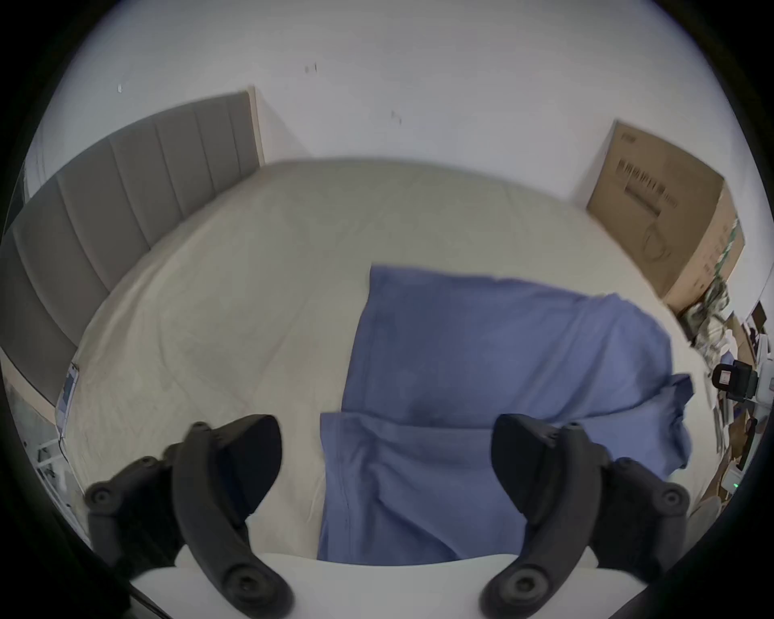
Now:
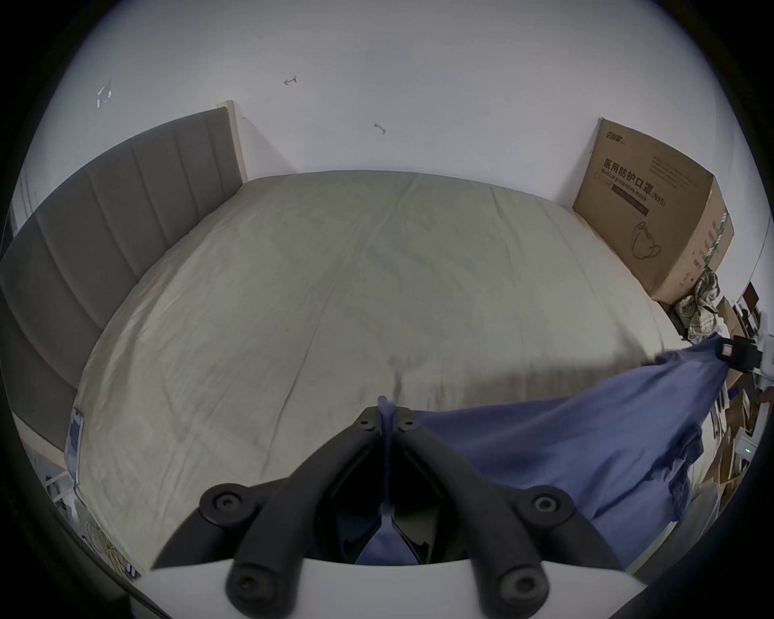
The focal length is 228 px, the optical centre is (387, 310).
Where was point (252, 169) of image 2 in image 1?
[269, 152]
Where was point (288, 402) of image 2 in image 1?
[274, 355]
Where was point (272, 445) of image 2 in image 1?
[251, 395]
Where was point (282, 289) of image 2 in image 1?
[285, 254]
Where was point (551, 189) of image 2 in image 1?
[564, 188]
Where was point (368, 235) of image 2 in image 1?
[375, 212]
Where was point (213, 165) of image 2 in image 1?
[231, 146]
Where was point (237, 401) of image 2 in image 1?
[226, 352]
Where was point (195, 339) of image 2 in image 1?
[196, 296]
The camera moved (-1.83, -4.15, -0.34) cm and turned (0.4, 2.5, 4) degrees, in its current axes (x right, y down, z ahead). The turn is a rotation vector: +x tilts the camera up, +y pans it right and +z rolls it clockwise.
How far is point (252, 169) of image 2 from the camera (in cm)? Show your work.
In image 1: (269, 152)
Lens distortion: too large to triangulate
Depth ≈ 75.5 cm
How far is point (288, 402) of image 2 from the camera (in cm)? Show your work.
In image 1: (274, 355)
Lens distortion: too large to triangulate
Depth ≈ 21.7 cm
